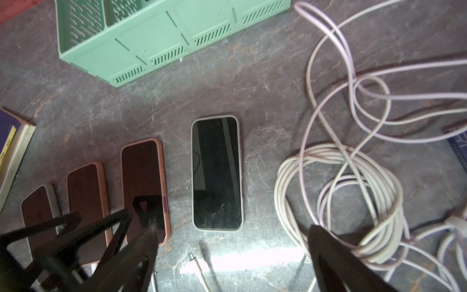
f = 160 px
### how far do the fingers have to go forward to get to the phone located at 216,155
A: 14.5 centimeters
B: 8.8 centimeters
A

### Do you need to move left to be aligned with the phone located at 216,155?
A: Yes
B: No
A

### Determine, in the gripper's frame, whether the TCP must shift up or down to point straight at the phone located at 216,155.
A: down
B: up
A

